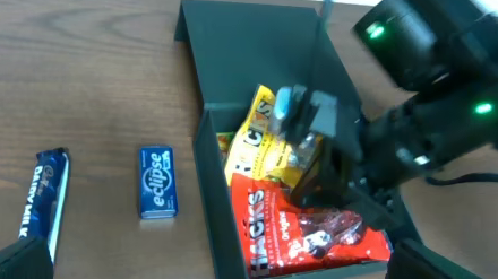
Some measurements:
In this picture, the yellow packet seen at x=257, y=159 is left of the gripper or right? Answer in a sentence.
Compared with the jaws, the yellow packet seen at x=257, y=159 is off to the right.
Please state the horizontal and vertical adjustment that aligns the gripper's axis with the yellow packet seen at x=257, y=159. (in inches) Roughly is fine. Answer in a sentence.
The alignment correction needed for the yellow packet seen at x=257, y=159 in gripper coordinates is 2 in to the right and 5 in down.
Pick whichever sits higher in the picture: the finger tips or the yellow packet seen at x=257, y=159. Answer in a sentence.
In the picture, the yellow packet seen at x=257, y=159 appears higher than the finger tips.
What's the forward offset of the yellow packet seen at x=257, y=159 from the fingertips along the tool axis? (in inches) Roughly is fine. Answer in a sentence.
The approach depth from the fingertips to the yellow packet seen at x=257, y=159 is about 11 in.
